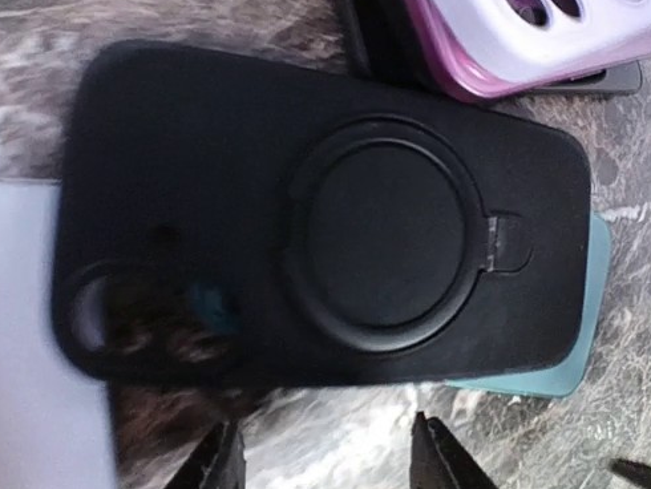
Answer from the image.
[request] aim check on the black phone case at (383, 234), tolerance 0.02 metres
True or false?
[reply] False
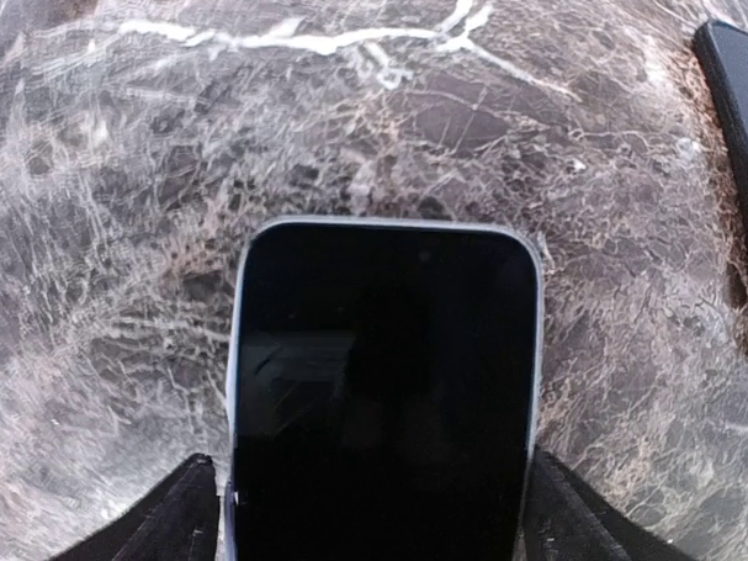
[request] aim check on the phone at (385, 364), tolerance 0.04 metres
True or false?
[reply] True
